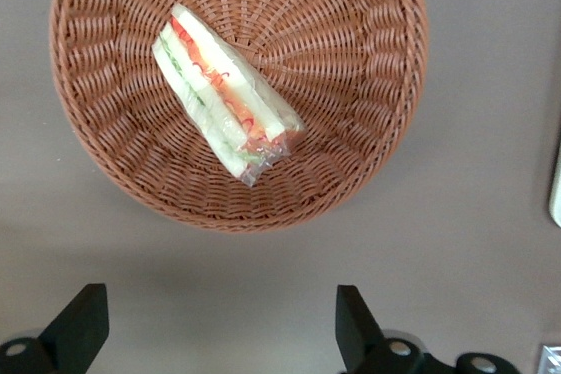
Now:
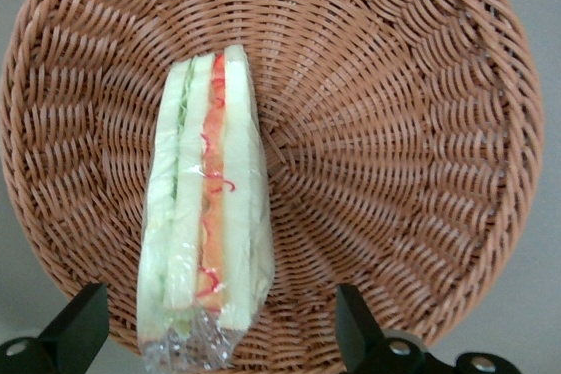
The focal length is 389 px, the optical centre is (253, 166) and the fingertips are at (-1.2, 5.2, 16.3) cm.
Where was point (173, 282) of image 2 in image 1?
[232, 138]
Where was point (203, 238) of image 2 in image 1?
[231, 108]
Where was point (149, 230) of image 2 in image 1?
[203, 129]
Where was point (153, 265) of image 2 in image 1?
[217, 140]
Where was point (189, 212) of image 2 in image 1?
[215, 103]
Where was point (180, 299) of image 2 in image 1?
[241, 142]
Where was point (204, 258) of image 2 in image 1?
[238, 116]
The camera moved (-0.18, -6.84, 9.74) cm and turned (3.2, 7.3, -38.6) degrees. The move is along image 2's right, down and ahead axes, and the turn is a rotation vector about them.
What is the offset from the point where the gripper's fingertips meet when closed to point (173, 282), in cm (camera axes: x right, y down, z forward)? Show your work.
Same point in image 1: (232, 138)
Lens distortion: small
With the camera's turn undone = (232, 138) rotated by (-3.2, -7.3, 38.6) degrees = (201, 135)
Disparity in y = 135 - 282 = -147 px
Pixels from centre = 135 - 166 = -31 px
Depth = (focal length * move down - pixels from centre * move ahead) / disparity = (389 * (-6.84) - (-31) * 9.74) / (-147) = (-2660.76 - (-301.94)) / (-147) = -2358.82 / (-147) = 16.0 cm
Right of the camera = (x - centre x) * depth / focal length = (173 - 253) * 16.0 / 389 = -3.3 cm
Down from the camera = (y - centre y) * depth / focal length = (282 - 166) * 16.0 / 389 = 4.8 cm
Offset = (right, down, depth) - fingertips = (-3.3, 4.8, 16.0) - (-1.2, 5.2, 16.3) = (-2.1, -0.4, -0.3) cm
Between the fingers? maybe
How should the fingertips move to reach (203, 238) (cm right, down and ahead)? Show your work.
Same point in image 1: (231, 108)
Lens distortion: small
With the camera's turn undone = (231, 108) rotated by (-3.2, -7.3, 38.6) degrees = (219, 111)
Disparity in y = 111 - 238 = -127 px
Pixels from centre = 111 - 166 = -55 px
Depth = (focal length * move down - pixels from centre * move ahead) / disparity = (389 * (-6.84) - (-55) * 9.74) / (-127) = (-2660.76 - (-535.7)) / (-127) = -2125.06 / (-127) = 16.7 cm
Right of the camera = (x - centre x) * depth / focal length = (203 - 253) * 16.7 / 389 = -2.1 cm
Down from the camera = (y - centre y) * depth / focal length = (238 - 166) * 16.7 / 389 = 3.1 cm
Offset = (right, down, depth) - fingertips = (-2.1, 3.1, 16.7) - (-1.2, 5.2, 16.3) = (-0.9, -2.1, 0.4) cm
Between the fingers? no
